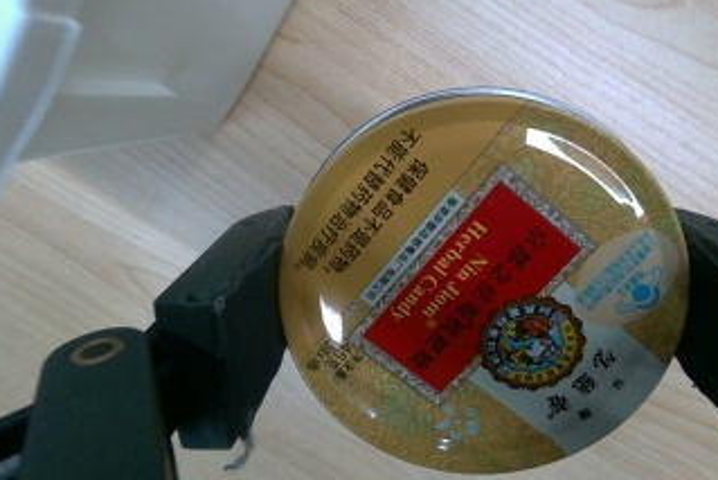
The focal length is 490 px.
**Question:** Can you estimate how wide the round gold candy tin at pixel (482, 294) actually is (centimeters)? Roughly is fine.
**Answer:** The round gold candy tin at pixel (482, 294): about 7 centimeters.

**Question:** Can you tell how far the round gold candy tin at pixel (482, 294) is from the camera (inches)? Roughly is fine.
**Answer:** Looks like 3 inches.

